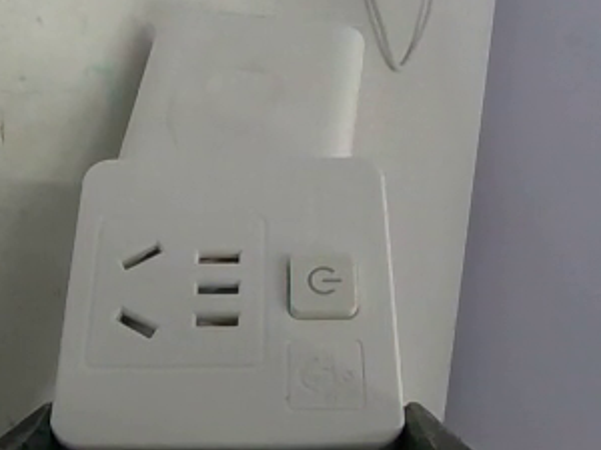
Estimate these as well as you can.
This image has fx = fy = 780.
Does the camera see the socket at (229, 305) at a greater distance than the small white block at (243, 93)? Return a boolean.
false

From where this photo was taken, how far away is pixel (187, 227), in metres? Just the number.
0.146

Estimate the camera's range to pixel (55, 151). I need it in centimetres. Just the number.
18.1

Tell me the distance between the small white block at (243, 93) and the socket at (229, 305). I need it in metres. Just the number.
0.072

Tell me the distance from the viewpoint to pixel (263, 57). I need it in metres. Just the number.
0.200

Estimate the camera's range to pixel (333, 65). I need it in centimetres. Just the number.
19.8

